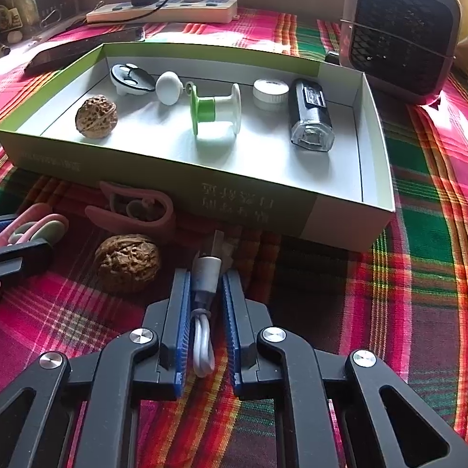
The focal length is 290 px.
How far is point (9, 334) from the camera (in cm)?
11.3
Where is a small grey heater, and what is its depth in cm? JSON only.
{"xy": [400, 22], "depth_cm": 18.1}
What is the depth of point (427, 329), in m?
0.10
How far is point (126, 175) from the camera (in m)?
0.14
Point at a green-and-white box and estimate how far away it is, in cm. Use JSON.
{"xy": [259, 180], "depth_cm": 12.0}
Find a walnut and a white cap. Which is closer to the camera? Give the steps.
Walnut: at (126, 262), depth ≈ 11.4 cm
White cap: at (270, 94), depth ≈ 19.6 cm
Comparison: 11.4 < 19.6
Closer: walnut
